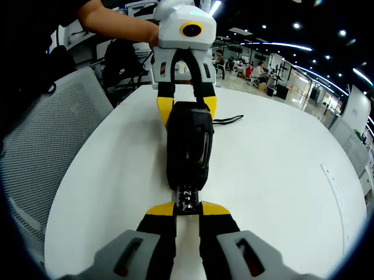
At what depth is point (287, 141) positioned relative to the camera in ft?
0.795

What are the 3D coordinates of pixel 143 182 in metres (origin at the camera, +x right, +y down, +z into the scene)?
(-0.058, 0.050, 0.147)

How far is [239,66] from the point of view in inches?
166.57

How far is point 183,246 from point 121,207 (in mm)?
83

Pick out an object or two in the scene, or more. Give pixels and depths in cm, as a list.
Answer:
- case (189, 143): 12.0 cm

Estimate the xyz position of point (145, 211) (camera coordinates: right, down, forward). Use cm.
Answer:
(-4.9, 7.6, 11.9)

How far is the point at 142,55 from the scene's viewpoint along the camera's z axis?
2.986ft

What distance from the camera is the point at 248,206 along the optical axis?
0.424 feet

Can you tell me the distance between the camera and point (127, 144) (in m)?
0.196

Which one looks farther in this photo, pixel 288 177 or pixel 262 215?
pixel 288 177

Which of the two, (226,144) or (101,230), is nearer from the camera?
(101,230)

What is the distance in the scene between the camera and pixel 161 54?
0.454ft

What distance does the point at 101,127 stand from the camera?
231 mm

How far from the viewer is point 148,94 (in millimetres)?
381

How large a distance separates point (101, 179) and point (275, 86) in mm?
4769

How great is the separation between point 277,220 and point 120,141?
0.280 meters

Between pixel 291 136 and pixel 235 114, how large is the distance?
181mm

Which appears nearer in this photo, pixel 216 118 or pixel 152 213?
pixel 152 213
